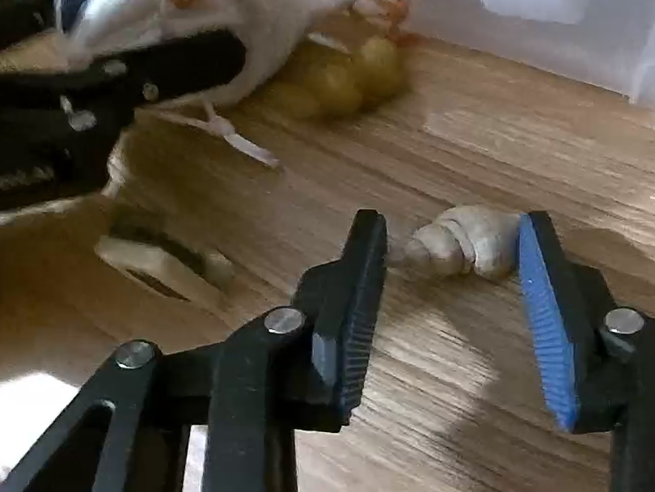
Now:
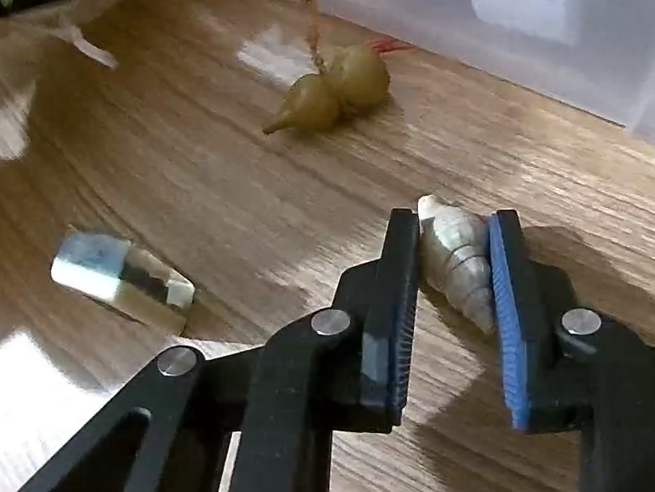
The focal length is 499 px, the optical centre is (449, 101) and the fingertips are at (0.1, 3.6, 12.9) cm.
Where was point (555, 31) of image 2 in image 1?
[555, 12]
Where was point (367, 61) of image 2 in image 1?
[386, 53]
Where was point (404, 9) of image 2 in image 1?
[418, 5]
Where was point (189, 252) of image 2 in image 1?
[224, 233]
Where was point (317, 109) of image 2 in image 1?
[341, 99]
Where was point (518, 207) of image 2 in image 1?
[527, 174]
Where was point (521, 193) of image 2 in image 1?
[529, 160]
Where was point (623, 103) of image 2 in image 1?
[624, 75]
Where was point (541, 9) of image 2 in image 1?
out of view
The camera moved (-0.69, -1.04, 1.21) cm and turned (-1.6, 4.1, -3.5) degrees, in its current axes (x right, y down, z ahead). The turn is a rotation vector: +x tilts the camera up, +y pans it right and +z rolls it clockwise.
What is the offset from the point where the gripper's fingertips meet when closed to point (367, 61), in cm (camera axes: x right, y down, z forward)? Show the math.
Same point in image 1: (386, 53)
Lens distortion: small
With the camera's turn undone = (386, 53) rotated by (1.6, -4.1, 3.5) degrees = (353, 33)
Parallax in y = 33 - 61 = -28 px
Pixels from centre = 33 - 101 = -68 px
Depth = (focal length * move down - pixels from centre * move ahead) / parallax = (499 * (-1.04) - (-68) * 1.21) / (-28) = (-518.96 - (-82.28)) / (-28) = -436.68 / (-28) = 15.6 cm
Right of the camera = (x - centre x) * depth / focal length = (367 - 449) * 15.6 / 499 = -2.6 cm
Down from the camera = (y - centre y) * depth / focal length = (61 - 101) * 15.6 / 499 = -1.3 cm
Offset = (right, down, depth) - fingertips = (-2.6, -1.3, 15.6) - (0.1, 3.6, 12.9) = (-2.7, -4.9, 2.7) cm
Between the fingers? no
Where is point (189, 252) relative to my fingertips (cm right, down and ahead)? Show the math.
Same point in image 1: (224, 233)
Lens distortion: too large to triangulate
Depth ~ 12.6 cm
Right of the camera ~ -7.6 cm
Down from the camera ~ 4.4 cm
Offset = (right, down, depth) - fingertips = (-7.6, 4.4, 12.6) - (0.1, 3.6, 12.9) = (-7.7, 0.8, -0.3) cm
Between the fingers? no
